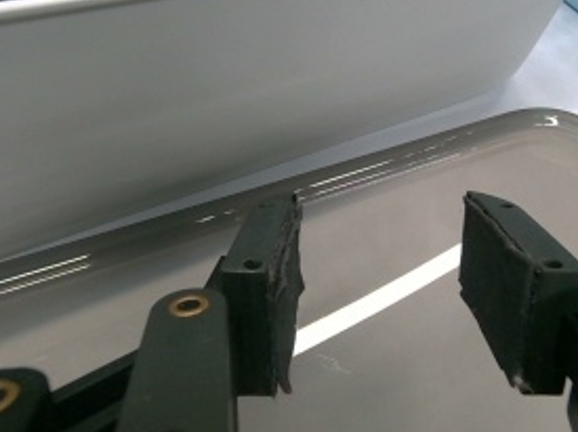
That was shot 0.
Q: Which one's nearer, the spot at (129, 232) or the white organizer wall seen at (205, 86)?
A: The white organizer wall seen at (205, 86)
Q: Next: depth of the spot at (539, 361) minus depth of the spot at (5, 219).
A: Approximately -5.9 cm
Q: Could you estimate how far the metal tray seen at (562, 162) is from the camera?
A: Approximately 17.5 cm
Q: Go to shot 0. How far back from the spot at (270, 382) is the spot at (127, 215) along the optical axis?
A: Approximately 6.7 cm
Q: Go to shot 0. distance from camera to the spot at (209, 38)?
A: Approximately 10.5 cm
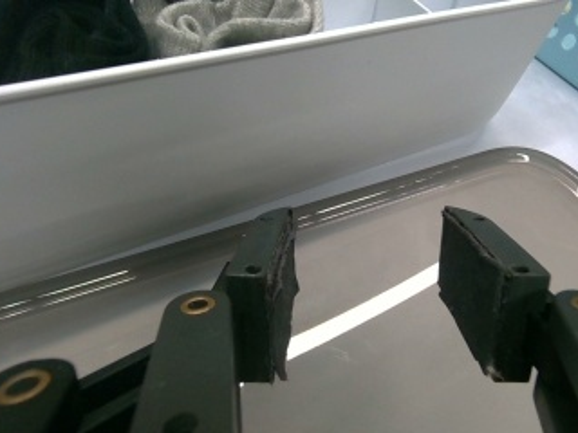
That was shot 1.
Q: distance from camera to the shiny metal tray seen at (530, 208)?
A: Approximately 17.5 cm
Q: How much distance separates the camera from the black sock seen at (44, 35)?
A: Approximately 12.2 cm
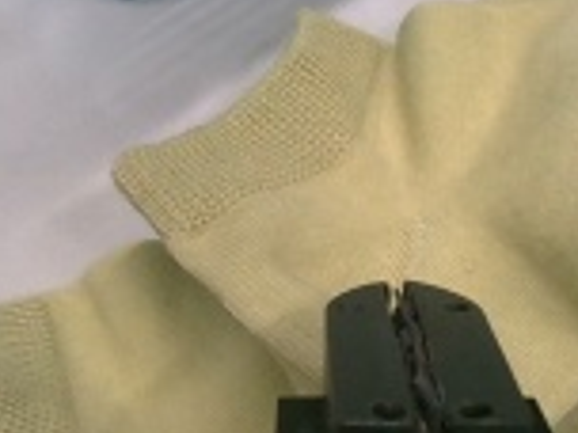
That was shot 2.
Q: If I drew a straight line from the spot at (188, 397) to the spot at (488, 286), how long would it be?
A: Approximately 4.7 cm
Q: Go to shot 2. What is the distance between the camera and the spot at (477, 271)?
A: Approximately 12.5 cm
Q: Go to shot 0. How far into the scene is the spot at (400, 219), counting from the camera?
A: Approximately 15.6 cm
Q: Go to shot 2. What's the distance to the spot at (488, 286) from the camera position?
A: Approximately 12.3 cm
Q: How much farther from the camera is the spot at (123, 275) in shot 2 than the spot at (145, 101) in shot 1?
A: 2.7 cm
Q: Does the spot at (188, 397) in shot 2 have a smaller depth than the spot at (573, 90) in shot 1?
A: Yep
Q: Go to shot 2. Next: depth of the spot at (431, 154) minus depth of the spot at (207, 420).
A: Approximately 2.9 cm
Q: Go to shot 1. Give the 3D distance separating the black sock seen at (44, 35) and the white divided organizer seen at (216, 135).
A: Approximately 5.7 cm
